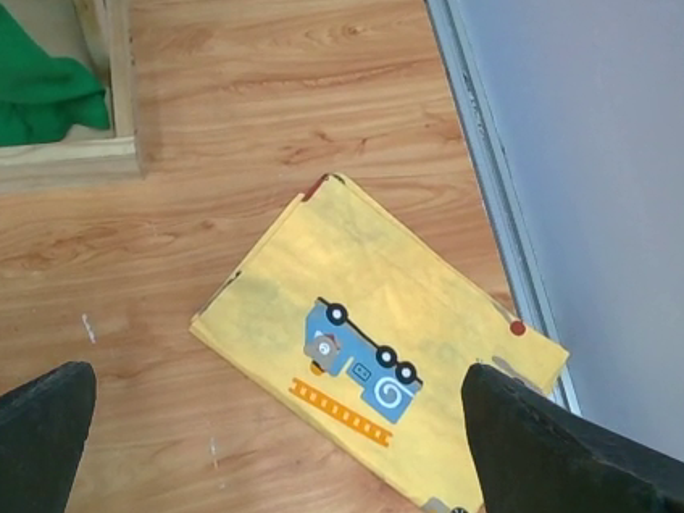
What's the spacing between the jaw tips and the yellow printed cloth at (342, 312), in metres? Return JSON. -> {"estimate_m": 0.393}
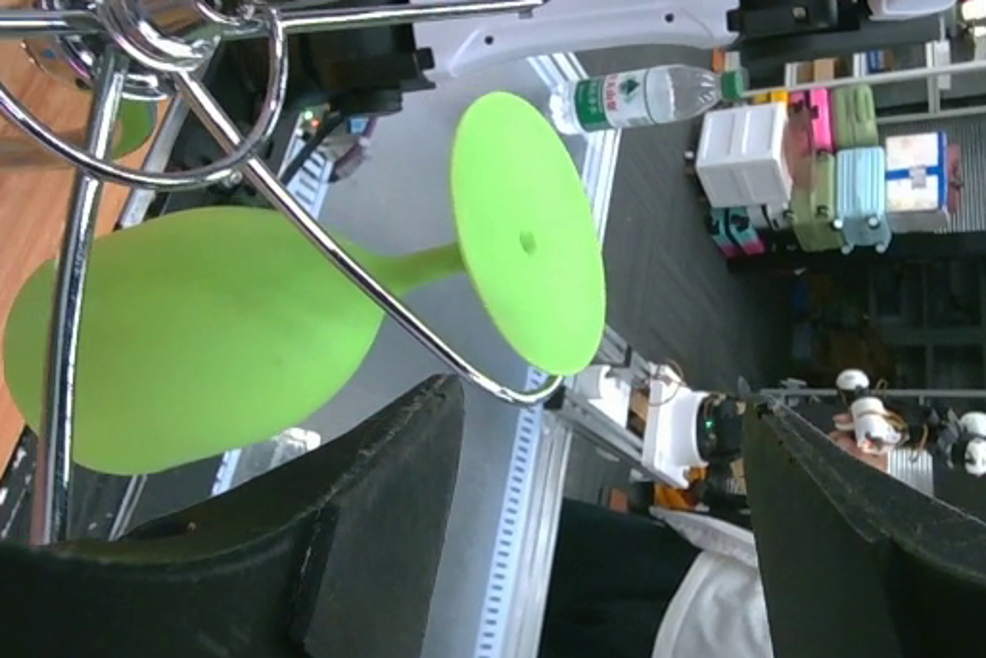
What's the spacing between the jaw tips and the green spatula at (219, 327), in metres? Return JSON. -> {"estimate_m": 0.116}
